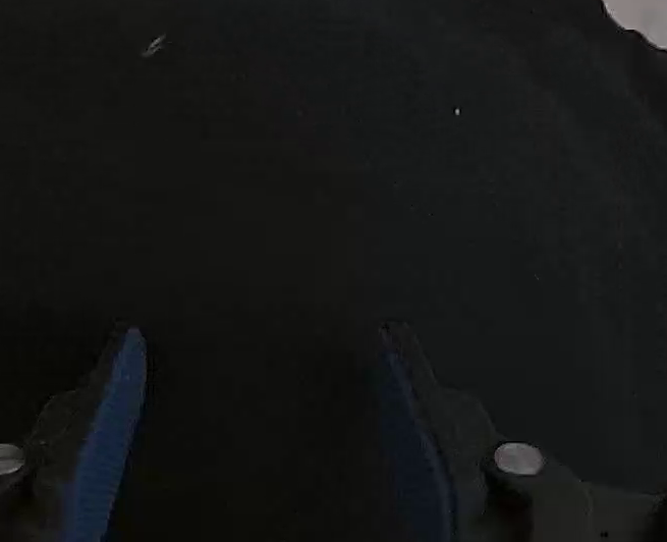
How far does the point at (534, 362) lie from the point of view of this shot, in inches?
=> 6.2 inches
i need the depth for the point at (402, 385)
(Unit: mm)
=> 101 millimeters
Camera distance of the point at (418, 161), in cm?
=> 15.3 centimeters
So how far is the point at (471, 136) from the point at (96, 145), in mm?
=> 96 millimeters
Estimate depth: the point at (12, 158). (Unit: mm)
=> 113 millimeters
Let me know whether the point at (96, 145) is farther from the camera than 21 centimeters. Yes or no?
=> no
